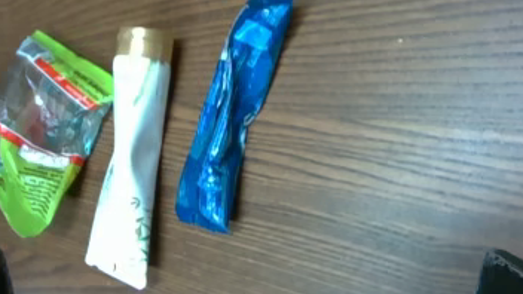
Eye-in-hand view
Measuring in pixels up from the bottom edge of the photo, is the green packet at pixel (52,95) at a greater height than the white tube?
yes
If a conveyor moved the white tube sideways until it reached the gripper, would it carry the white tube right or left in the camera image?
right
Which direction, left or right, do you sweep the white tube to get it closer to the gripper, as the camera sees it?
right
